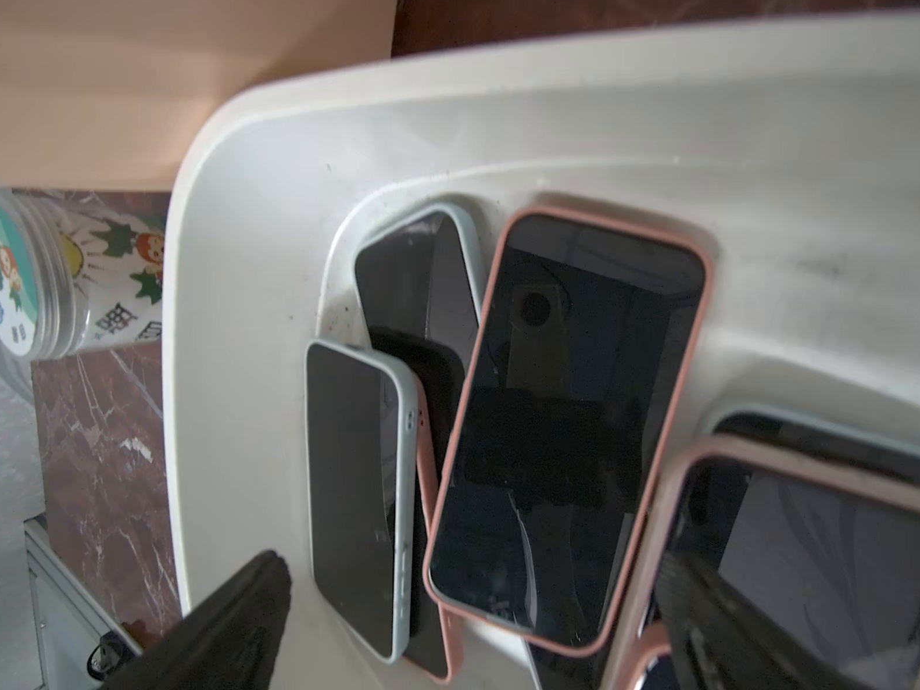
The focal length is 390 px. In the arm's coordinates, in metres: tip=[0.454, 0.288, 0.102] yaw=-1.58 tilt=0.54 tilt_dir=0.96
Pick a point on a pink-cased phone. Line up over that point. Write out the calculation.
Pink-cased phone: pixel (604, 223)
Spot straight below the gripper: (546, 464)
Error right in the picture ~ 0.014 m
Error up in the picture ~ 0.082 m
Picture right, in the arm's axes = (cos(yaw), sin(yaw)) = (cos(-1.58), sin(-1.58)) = (-0.009, -1.000)
Picture up, in the arm's axes = (-sin(yaw), cos(yaw)) = (1.000, -0.009)
Move = error right * picture right + error up * picture up = 0.014 * (-0.009, -1.000) + 0.082 * (1.000, -0.009) = (0.082, -0.015) m
Target = tip + move = (0.454, 0.288) + (0.082, -0.015) = (0.536, 0.273) m
Distance to move = sqrt(0.082**2 + (-0.015)**2) = 0.083 m
Lined up before the move (within 0.02 m)? 0.083 >= 0.02, so no
